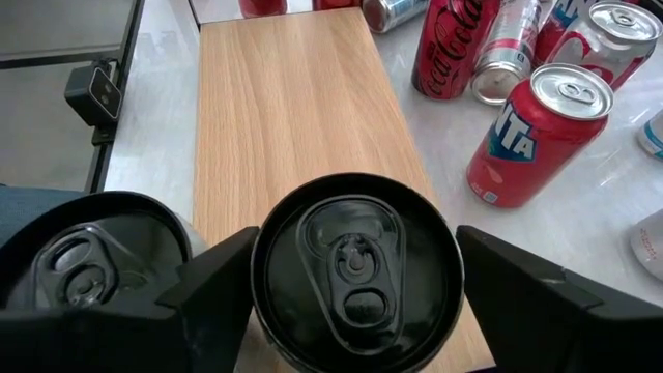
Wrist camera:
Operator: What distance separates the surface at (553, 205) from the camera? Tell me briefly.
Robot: 12.4 inches.
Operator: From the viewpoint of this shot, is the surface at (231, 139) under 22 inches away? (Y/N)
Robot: Y
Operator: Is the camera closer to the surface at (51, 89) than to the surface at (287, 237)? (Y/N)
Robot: N
